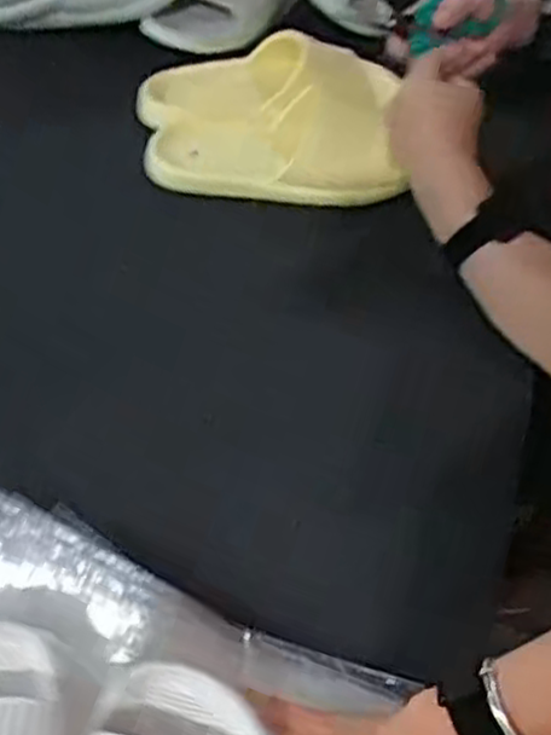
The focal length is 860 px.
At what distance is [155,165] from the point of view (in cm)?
84.2

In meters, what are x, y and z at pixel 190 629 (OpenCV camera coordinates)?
(-0.052, 0.158, 0.500)

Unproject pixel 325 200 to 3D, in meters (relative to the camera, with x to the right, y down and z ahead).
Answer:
(0.039, -0.146, 0.810)

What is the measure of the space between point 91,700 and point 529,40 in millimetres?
759

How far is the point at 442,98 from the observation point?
73.7 centimetres

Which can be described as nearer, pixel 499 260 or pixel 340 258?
pixel 499 260

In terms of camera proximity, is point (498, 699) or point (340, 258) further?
point (340, 258)

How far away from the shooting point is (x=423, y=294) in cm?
77.7

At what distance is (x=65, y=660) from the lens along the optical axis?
16.27 inches

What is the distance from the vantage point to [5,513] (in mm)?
502

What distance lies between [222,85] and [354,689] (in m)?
0.614

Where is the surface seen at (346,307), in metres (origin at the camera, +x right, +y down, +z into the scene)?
(0.058, -0.050, 0.805)

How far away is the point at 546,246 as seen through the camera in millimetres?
706

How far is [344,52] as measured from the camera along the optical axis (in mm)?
928

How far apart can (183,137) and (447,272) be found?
0.949 feet

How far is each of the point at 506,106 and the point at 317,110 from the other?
0.616ft

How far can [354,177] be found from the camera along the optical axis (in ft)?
3.092

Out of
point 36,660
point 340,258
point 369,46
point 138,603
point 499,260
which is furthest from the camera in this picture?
point 369,46

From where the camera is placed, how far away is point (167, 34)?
3.018 ft

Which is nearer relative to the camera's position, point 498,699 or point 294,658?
point 498,699

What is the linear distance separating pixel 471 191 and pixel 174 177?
0.890 feet

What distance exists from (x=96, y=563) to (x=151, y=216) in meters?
0.438

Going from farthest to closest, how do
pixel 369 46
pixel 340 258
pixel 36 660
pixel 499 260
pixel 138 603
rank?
pixel 369 46 > pixel 340 258 > pixel 499 260 > pixel 138 603 > pixel 36 660
